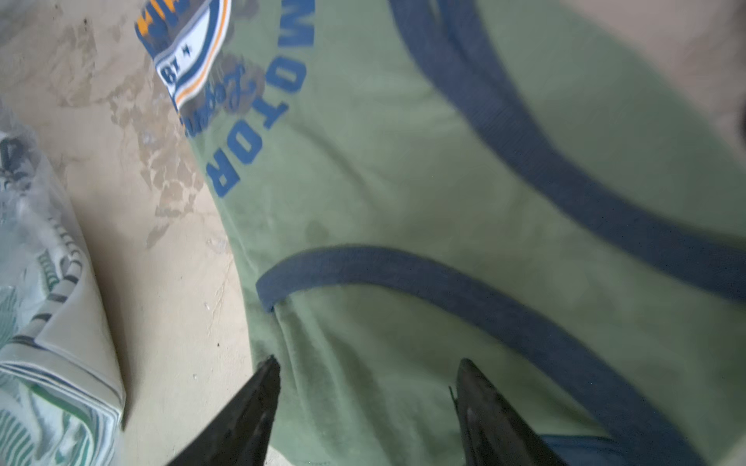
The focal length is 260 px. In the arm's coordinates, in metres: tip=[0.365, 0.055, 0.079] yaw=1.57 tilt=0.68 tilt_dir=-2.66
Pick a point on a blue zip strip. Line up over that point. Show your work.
Blue zip strip: pixel (654, 444)
Where the gripper would land: (406, 339)
Gap right in the picture ≈ 0.099 m
Gap up in the picture ≈ -0.023 m
Picture right, in the arm's axes = (cos(yaw), sin(yaw)) = (cos(1.57), sin(1.57)) = (0.001, 1.000)
Picture up, in the arm's axes = (-sin(yaw), cos(yaw)) = (-1.000, 0.001)
Move = gap right × picture right + gap up × picture up = 0.099 × (0.001, 1.000) + (-0.023) × (-1.000, 0.001) = (0.023, 0.099) m
Target = tip + move = (0.365, 0.055) + (0.023, 0.099) = (0.388, 0.154) m
Distance to move = √(0.023² + 0.099²) = 0.102 m
Lined up to begin with (within 0.02 m)? 0.102 ≥ 0.02, so no
